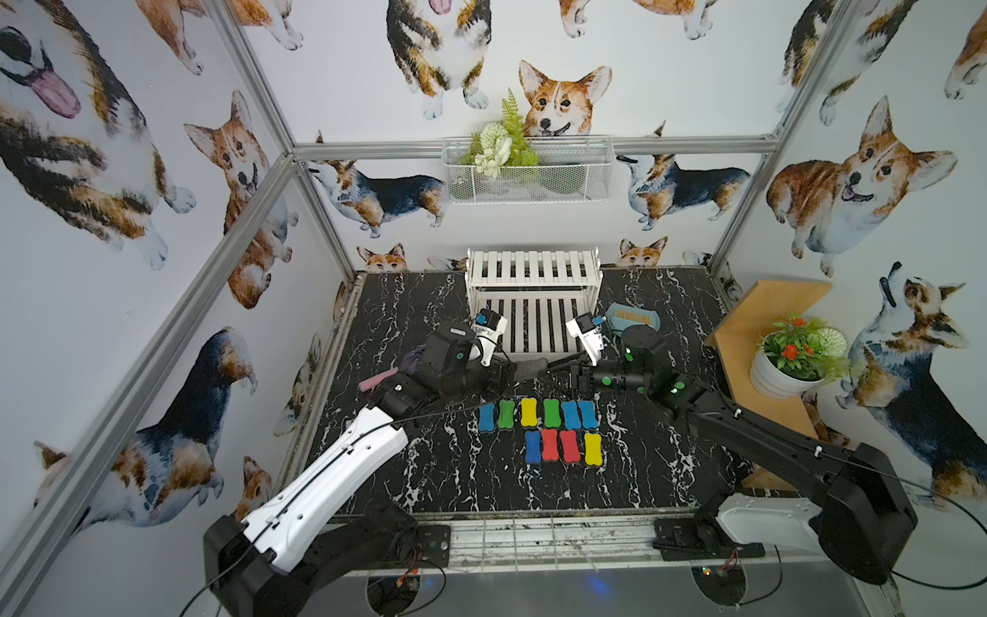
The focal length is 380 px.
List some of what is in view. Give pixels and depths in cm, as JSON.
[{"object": "white potted red flower plant", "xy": [789, 362], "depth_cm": 77.7}]
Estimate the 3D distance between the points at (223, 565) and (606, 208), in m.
1.07
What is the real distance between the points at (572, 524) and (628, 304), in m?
0.63
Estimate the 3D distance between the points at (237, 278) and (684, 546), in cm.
101.6
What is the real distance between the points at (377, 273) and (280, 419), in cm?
52.6
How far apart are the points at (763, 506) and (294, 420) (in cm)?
100.6
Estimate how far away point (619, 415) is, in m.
0.93
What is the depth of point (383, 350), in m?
1.06
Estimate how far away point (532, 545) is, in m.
0.76
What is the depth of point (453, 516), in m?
0.80
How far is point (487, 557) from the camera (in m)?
0.74
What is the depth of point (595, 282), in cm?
83.2
